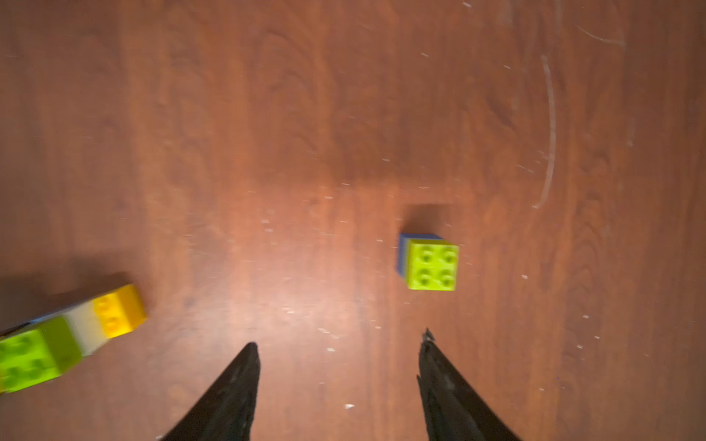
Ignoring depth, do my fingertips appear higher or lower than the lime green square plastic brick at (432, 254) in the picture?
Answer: In the picture, the fingertips appear lower than the lime green square plastic brick at (432, 254).
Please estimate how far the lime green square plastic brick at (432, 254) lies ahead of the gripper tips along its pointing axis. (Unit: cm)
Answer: I'd say 7.9 centimeters.
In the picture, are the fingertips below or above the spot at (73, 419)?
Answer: The fingertips appear above the spot at (73, 419) in the picture.
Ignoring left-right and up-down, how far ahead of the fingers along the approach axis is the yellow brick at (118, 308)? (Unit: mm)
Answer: About 74 millimeters, forward only.
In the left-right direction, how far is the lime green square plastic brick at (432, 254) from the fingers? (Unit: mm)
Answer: Probably 59 millimeters to the right.
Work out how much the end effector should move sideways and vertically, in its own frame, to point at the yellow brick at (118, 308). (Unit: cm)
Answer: In the tool frame, pointing the fingers straight at the yellow brick at (118, 308) calls for a shift of 17.1 centimeters to the left and 5.2 centimeters down.
